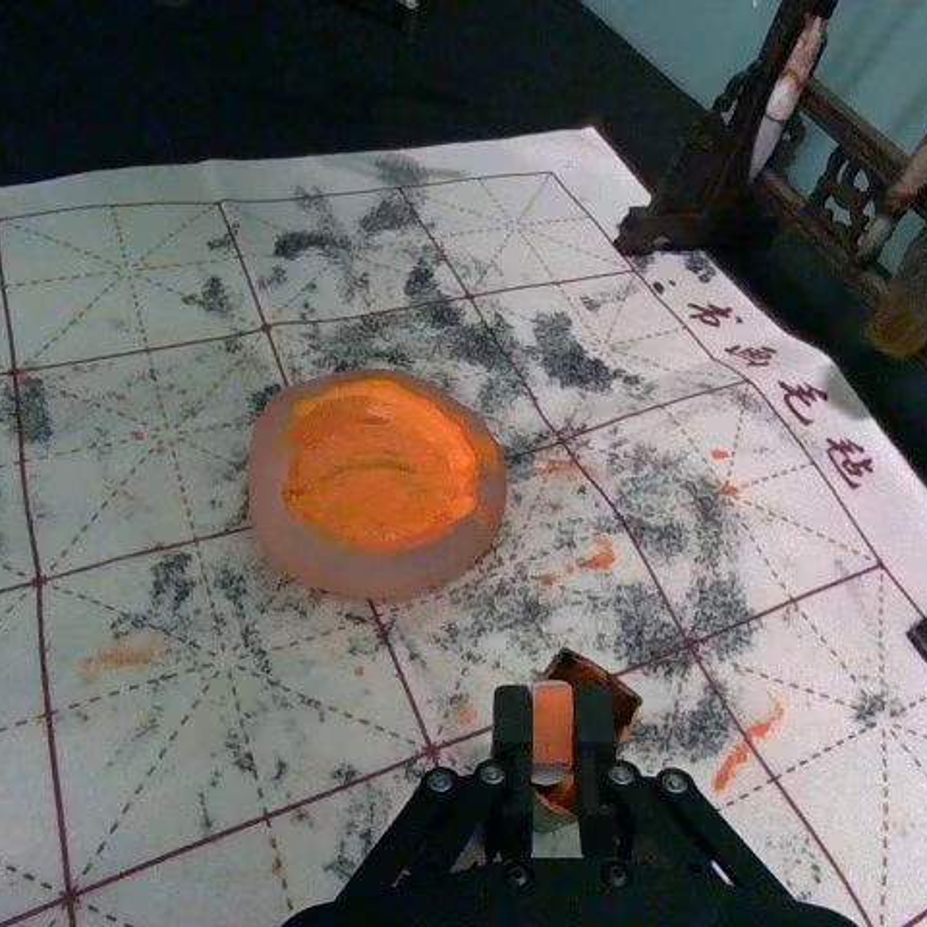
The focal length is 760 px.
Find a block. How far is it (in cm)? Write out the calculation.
Pixel: (553, 730)
Edges: (553, 680), (553, 785)
Apparent size = 785 − 680 = 105 px
Real size ≈ 2.1 cm
Distance = focal length × real size / apparent size = 760 × 2.1 / 105 = 15.2 cm
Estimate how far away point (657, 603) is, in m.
0.275
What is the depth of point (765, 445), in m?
0.330
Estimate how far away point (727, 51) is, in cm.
53.0
